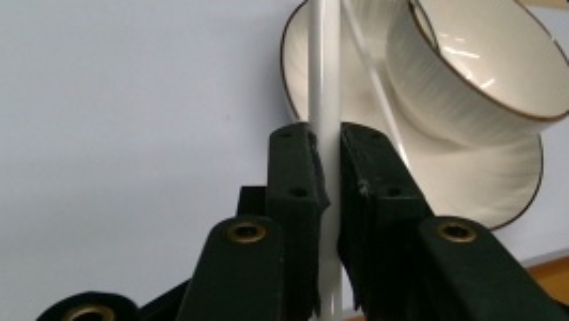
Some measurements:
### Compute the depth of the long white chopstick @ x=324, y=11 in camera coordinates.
10.1 centimetres

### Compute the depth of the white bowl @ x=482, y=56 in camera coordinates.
29.9 centimetres

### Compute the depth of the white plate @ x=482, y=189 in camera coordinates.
28.2 centimetres

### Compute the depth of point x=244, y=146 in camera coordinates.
25.2 centimetres

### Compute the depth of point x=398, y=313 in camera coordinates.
7.8 centimetres

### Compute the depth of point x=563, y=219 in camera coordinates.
31.3 centimetres

